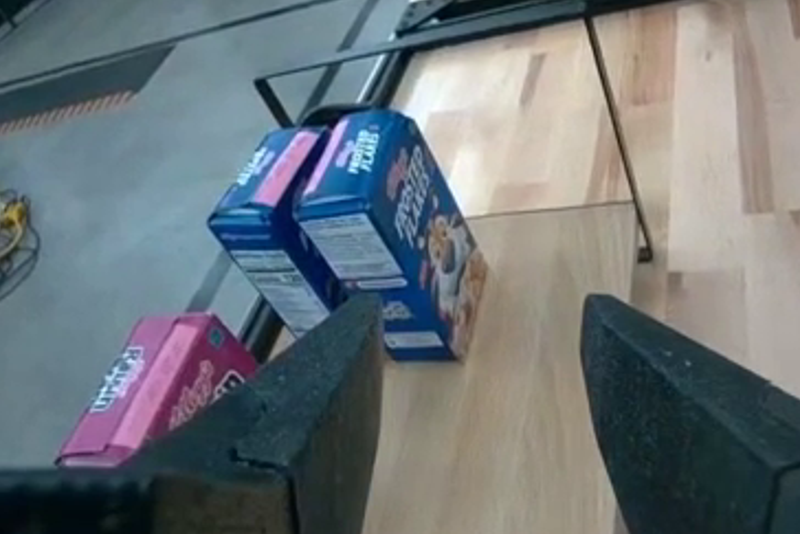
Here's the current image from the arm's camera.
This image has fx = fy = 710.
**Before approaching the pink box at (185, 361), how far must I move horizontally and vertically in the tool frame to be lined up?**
left 10.5 cm, down 10.3 cm

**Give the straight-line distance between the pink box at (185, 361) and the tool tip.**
20.9 cm

